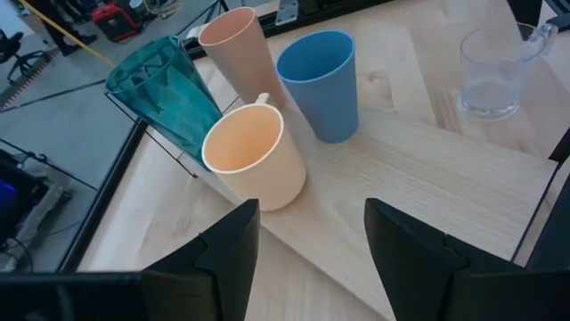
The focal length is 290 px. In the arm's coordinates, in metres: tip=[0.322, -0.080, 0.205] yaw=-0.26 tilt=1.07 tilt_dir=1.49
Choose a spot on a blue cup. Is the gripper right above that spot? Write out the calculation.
Blue cup: at (315, 61)
Going straight down, the gripper lands: below the picture
Gap right in the picture ≈ -0.004 m
Gap up in the picture ≈ 0.236 m
Picture right, in the arm's axes = (cos(yaw), sin(yaw)) = (cos(-0.26), sin(-0.26)) = (0.966, -0.257)
Picture up, in the arm's axes = (-sin(yaw), cos(yaw)) = (0.257, 0.966)
Move = gap right * picture right + gap up * picture up = -0.004 * (0.966, -0.257) + 0.236 * (0.257, 0.966) = (0.057, 0.229) m
Target = tip + move = (0.322, -0.080) + (0.057, 0.229) = (0.379, 0.149) m
Distance to move = sqrt(0.057^2 + 0.229^2) = 0.236 m
Lined up (within 0.02 m)? 0.236 >= 0.02, so no
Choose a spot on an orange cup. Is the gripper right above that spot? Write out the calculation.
Orange cup: at (232, 40)
Going straight down, the gripper lands: below the picture
Gap right in the picture ≈ -0.086 m
Gap up in the picture ≈ 0.251 m
Picture right, in the arm's axes = (cos(yaw), sin(yaw)) = (cos(-0.26), sin(-0.26)) = (0.966, -0.257)
Picture up, in the arm's axes = (-sin(yaw), cos(yaw)) = (0.257, 0.966)
Move = gap right * picture right + gap up * picture up = -0.086 * (0.966, -0.257) + 0.251 * (0.257, 0.966) = (-0.019, 0.265) m
Target = tip + move = (0.322, -0.080) + (-0.019, 0.265) = (0.303, 0.185) m
Distance to move = sqrt((-0.019)^2 + 0.265^2) = 0.266 m
Lined up (within 0.02 m)? 0.266 >= 0.02, so no
